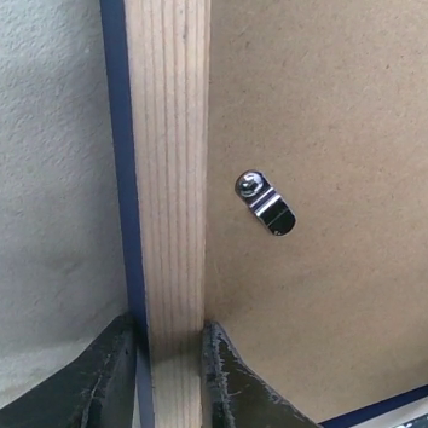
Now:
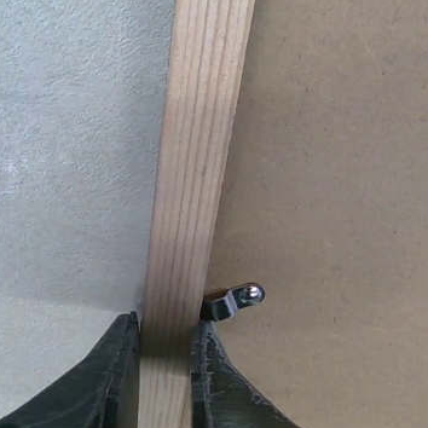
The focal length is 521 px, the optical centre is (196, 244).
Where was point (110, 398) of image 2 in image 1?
on the gripper
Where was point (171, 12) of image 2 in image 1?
out of view
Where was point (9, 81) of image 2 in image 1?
out of view
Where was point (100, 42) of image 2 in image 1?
out of view
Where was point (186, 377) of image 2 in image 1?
on the gripper
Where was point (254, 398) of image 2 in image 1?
on the gripper
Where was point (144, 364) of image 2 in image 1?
on the gripper
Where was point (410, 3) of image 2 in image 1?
out of view
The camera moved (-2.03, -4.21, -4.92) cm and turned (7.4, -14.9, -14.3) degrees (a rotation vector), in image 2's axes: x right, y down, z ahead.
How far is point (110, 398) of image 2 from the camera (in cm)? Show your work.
Same point in image 1: it moves with the camera, so can't triangulate
Estimated depth ≈ 8.8 cm
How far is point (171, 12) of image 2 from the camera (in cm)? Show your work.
Same point in image 1: out of view, so can't triangulate
Estimated depth ≈ 11.5 cm
